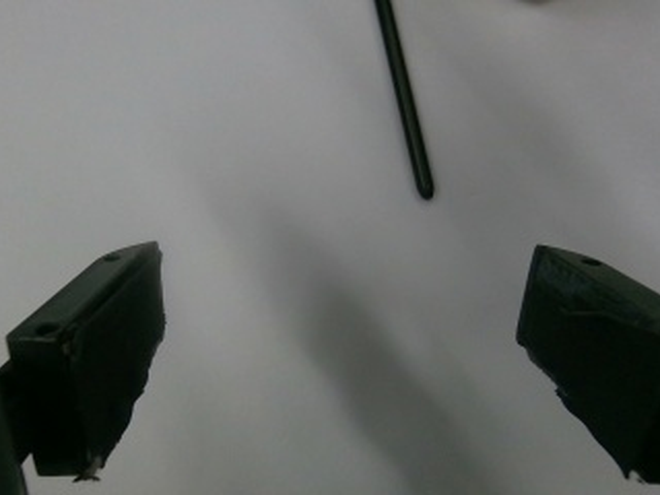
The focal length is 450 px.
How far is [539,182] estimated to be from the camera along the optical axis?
0.509 feet

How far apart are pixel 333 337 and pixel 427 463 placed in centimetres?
5.1

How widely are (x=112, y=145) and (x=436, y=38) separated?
122mm

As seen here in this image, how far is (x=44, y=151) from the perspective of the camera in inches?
6.25

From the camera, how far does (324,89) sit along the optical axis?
0.16 meters

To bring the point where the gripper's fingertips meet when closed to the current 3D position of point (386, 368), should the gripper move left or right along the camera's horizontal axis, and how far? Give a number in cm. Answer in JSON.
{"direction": "right", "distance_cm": 1.8}

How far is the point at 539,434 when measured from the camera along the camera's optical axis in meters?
0.15

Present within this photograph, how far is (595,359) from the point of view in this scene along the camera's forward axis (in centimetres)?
7.8

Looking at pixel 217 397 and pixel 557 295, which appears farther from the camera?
pixel 217 397

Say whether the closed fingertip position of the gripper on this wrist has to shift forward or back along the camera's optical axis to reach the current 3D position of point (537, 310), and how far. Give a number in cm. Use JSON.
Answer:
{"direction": "back", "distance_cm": 2.1}

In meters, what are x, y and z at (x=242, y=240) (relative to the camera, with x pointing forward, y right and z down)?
(0.155, -0.031, -0.003)

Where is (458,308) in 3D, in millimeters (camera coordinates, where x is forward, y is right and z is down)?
(152, 42, 20)

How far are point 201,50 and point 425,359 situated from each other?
135 mm

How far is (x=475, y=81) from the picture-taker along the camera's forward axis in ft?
0.52

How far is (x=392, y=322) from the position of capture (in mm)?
152

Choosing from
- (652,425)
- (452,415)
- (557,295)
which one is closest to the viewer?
(652,425)

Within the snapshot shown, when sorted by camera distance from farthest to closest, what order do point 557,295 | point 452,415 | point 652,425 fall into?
point 452,415
point 557,295
point 652,425

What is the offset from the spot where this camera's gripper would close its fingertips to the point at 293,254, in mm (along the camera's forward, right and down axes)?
(42, -13, -4)

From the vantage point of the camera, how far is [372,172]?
0.512 ft

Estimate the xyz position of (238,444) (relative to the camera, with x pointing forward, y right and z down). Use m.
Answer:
(0.149, -0.031, 0.067)

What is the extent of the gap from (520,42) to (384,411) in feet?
0.44

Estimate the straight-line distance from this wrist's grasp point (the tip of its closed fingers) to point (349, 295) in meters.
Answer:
0.04

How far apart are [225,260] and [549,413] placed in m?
0.12

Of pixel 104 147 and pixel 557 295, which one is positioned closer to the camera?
pixel 557 295

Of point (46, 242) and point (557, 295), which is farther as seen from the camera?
point (46, 242)

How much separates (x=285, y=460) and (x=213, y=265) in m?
0.07

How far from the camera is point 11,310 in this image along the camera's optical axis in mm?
154
